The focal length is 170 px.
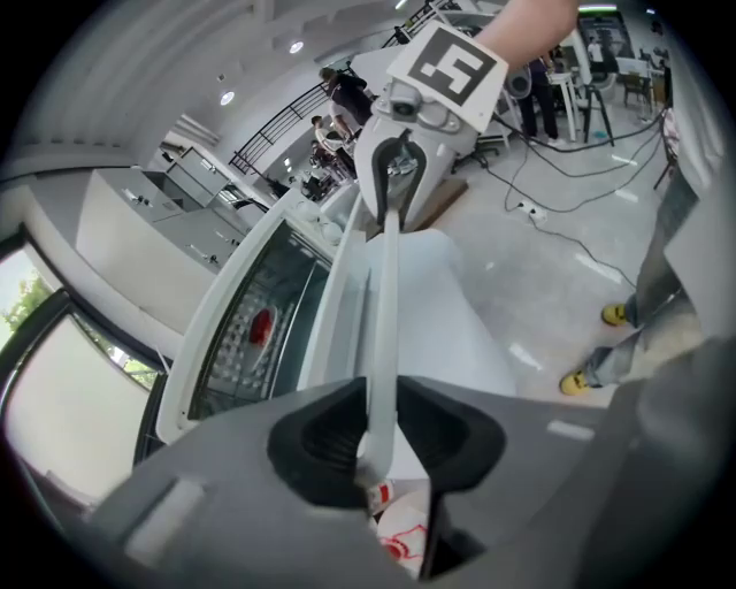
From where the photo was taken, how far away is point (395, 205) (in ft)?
0.632

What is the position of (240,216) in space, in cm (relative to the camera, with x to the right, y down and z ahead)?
(-107.3, -60.2, 109.8)

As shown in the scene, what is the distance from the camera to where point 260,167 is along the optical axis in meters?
4.474

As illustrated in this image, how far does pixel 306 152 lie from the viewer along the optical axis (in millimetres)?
4860

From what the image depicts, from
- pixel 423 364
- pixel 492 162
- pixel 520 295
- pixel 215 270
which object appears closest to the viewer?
pixel 423 364

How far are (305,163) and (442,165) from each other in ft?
23.289

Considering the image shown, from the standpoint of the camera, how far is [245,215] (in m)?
1.168

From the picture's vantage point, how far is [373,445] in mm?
78

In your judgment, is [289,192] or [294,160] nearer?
[289,192]

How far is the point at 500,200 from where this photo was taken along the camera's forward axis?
3.875ft

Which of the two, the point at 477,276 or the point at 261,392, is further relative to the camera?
the point at 477,276

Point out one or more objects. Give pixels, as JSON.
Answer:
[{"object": "handle bar", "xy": [384, 288]}]

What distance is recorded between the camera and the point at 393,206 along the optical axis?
0.626ft

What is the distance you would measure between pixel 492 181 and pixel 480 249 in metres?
0.929

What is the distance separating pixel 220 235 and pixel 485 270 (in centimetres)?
157.6

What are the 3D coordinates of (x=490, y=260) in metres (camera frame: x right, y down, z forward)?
(0.740, -0.215, 1.017)

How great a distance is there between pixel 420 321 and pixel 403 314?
40 mm

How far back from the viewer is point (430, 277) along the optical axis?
32.5cm
